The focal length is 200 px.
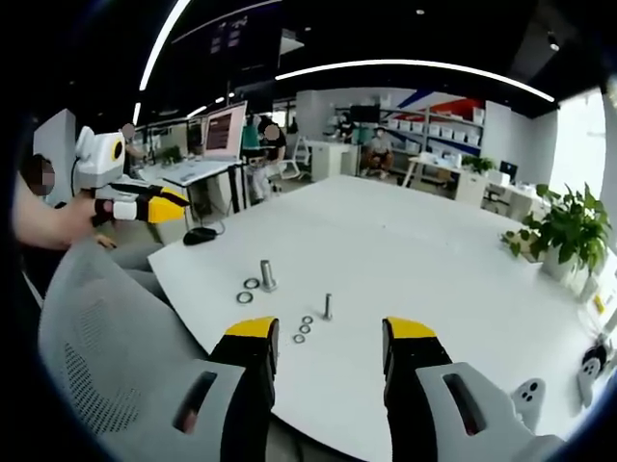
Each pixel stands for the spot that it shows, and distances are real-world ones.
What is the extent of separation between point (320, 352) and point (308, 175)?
4.102 m

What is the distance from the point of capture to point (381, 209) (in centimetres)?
79.9

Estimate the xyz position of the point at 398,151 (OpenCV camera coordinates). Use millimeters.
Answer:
(2095, -2168, 5111)

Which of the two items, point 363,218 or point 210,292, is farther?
point 363,218

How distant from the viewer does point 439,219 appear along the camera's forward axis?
2.412 ft

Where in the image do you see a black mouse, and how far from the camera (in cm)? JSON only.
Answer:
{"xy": [200, 234], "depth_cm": 52.6}

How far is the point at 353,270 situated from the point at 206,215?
7.465 feet

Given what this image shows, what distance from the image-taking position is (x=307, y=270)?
45.0 centimetres

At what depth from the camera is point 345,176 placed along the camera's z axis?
4.279 feet

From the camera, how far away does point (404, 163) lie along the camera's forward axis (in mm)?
5149

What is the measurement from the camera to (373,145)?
13.992 ft

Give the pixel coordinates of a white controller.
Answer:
(528,393)

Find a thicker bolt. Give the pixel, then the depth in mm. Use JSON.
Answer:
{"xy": [267, 274], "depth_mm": 368}

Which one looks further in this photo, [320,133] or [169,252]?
[320,133]

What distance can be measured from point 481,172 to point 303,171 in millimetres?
3396

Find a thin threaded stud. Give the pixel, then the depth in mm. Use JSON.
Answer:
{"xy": [328, 306], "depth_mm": 315}

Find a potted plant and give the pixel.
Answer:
[574, 226]

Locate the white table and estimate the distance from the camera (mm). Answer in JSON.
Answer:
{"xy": [405, 250], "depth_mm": 529}

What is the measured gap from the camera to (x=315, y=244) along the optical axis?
1.806ft

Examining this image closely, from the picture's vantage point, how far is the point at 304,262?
1.567ft

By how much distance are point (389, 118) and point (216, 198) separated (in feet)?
16.685

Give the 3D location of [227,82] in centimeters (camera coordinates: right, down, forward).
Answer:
(-45.5, -69.6, 69.5)

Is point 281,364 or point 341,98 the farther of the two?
point 341,98
